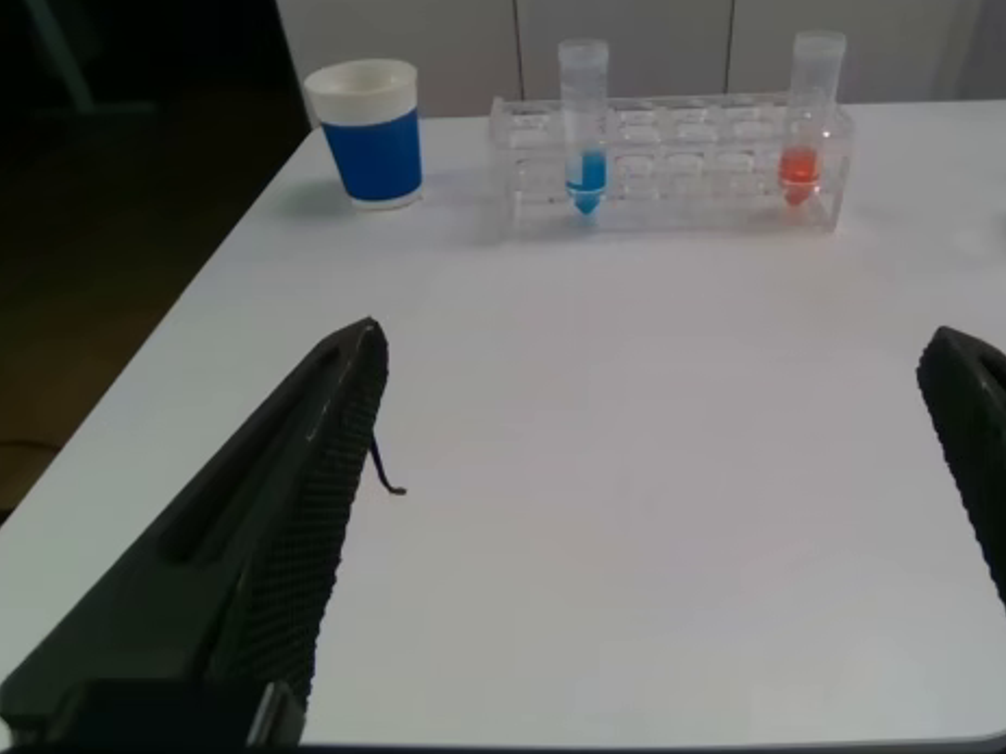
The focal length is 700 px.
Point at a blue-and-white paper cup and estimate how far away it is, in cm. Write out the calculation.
Position in the image: (390, 168)
Edges: (359, 62), (367, 207)
Apparent size = √((367 − 359)² + (207 − 62)²) = 145 px
Physical size ≈ 10.6 cm
Distance = focal length × physical size ÷ apparent size = 700 × 10.6 ÷ 145 = 51.2 cm
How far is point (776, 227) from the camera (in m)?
0.489
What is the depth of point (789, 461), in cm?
32.6
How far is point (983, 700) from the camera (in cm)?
24.1
